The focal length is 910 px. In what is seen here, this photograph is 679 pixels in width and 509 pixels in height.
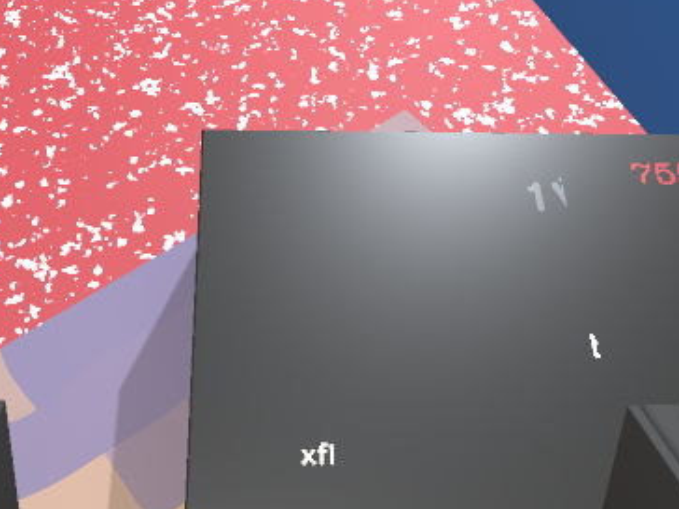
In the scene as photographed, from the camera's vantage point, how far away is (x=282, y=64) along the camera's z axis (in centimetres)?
42.7

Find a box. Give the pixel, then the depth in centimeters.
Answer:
(474, 370), 27.4 centimeters

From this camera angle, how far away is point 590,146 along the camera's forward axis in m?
0.33

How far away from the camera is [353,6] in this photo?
17.84 inches

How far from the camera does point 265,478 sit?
0.25 metres

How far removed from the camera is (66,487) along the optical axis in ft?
0.99

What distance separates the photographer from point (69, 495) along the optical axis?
0.982ft

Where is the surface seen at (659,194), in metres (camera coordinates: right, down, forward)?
(0.106, -0.020, 0.320)

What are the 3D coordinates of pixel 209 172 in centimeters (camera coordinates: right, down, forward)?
(-4.4, -2.8, 30.8)

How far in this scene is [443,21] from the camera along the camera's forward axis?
452mm

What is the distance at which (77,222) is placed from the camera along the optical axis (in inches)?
14.37
